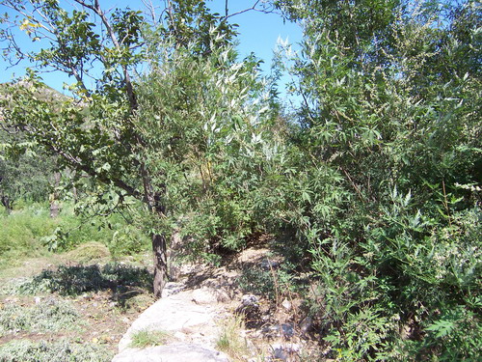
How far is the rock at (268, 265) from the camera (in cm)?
670.0
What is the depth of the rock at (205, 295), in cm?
530.0
